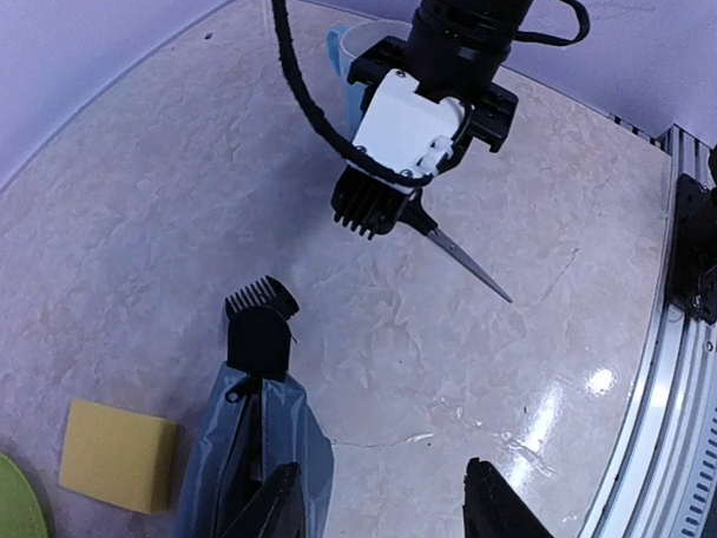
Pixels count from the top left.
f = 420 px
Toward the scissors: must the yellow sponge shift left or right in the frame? Right
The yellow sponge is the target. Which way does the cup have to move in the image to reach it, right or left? Left
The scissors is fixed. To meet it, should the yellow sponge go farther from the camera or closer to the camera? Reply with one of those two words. Farther
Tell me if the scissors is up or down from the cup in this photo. Down
